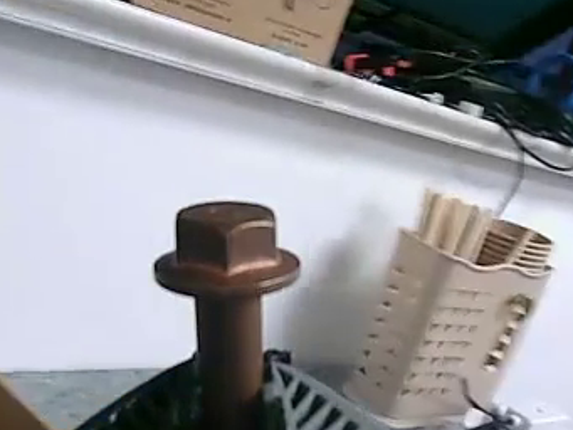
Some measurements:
* **distance from camera to the copper bolt near (227, 361):** 11.2 centimetres
* **the spot at (447, 121) z distance from camera:** 79.9 centimetres
* **depth reading for the beige slatted basket near (456, 319):** 72.4 centimetres
